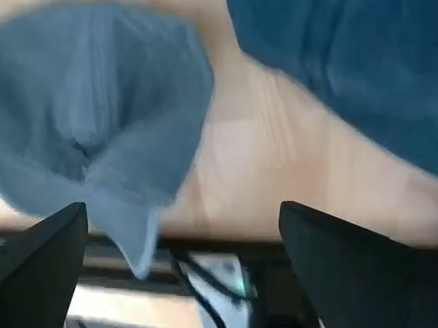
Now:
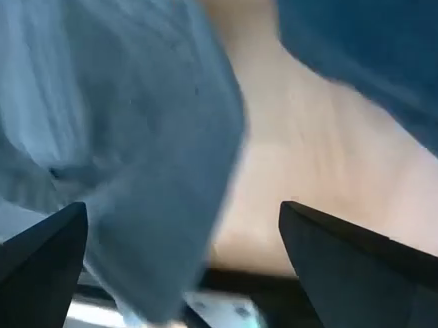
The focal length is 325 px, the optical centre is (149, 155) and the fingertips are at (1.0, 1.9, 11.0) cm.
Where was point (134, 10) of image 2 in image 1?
[154, 31]
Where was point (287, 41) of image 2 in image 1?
[241, 44]
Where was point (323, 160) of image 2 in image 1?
[277, 132]
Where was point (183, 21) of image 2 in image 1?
[184, 36]
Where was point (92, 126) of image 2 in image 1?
[122, 108]
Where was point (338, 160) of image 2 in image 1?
[287, 132]
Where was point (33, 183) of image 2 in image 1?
[70, 160]
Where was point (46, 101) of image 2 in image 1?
[94, 89]
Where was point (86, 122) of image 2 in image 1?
[118, 105]
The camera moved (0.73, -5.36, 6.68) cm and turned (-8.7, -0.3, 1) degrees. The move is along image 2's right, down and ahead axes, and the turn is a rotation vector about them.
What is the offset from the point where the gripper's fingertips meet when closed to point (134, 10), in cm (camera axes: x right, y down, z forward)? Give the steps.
Match in image 1: (154, 31)
Lens distortion: small
Without the rotation = (154, 31) rotated by (8.7, 0.3, -1) degrees = (153, -30)
Parallax in y = -30 - 10 = -40 px
Pixels from centre = -30 - 155 = -185 px
Depth = (focal length · move down - pixels from centre · move ahead) / parallax = (325 · (-5.36) - (-185) · 6.68) / (-40) = (-1742 - (-1235.8)) / (-40) = -506.2 / (-40) = 12.7 cm
Right of the camera = (x - centre x) · depth / focal length = (134 - 149) · 12.7 / 325 = -0.6 cm
Down from the camera = (y - centre y) · depth / focal length = (10 - 155) · 12.7 / 325 = -5.7 cm
From the fingertips = (right, down, depth) - fingertips = (-0.6, -5.7, 12.7) - (1.0, 1.9, 11.0) = (-1.6, -7.6, 1.7) cm
Between the fingers? no
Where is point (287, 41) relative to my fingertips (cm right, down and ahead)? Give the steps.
Match in image 1: (241, 44)
Lens distortion: small
Without the rotation = (241, 44) rotated by (8.7, 0.3, -1) degrees = (247, -17)
Parallax in y = -17 - 41 = -58 px
Pixels from centre = -17 - 155 = -172 px
Depth = (focal length · move down - pixels from centre · move ahead) / parallax = (325 · (-5.36) - (-172) · 6.68) / (-58) = (-1742 - (-1148.96)) / (-58) = -593.04 / (-58) = 10.2 cm
Right of the camera = (x - centre x) · depth / focal length = (287 - 149) · 10.2 / 325 = 4.3 cm
Down from the camera = (y - centre y) · depth / focal length = (41 - 155) · 10.2 / 325 = -3.6 cm
From the fingertips = (right, down, depth) - fingertips = (4.3, -3.6, 10.2) - (1.0, 1.9, 11.0) = (3.3, -5.5, -0.8) cm
Between the fingers? no
